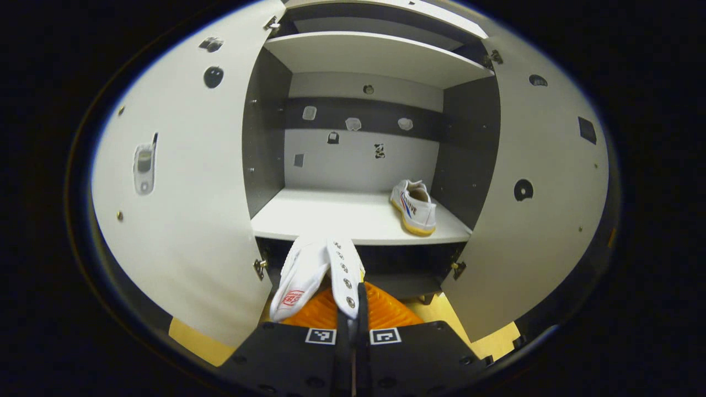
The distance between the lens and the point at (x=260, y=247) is 34 centimetres.
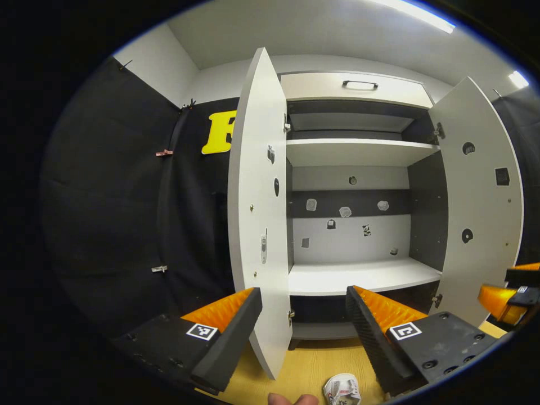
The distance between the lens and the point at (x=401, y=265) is 48 centimetres.
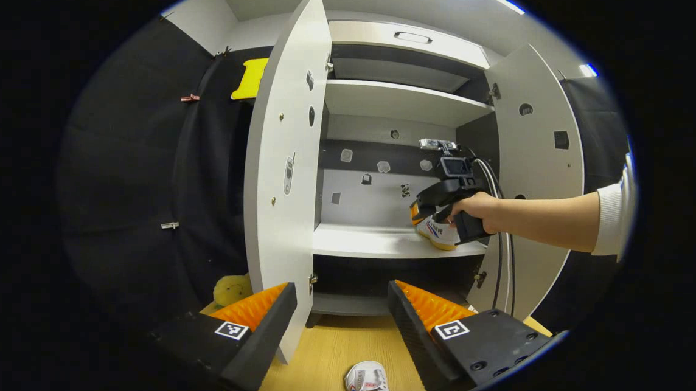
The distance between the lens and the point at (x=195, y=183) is 72 centimetres.
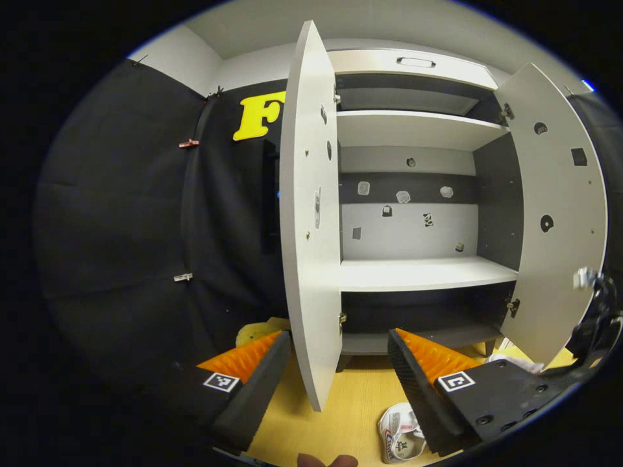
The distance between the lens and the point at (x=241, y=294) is 94 centimetres.
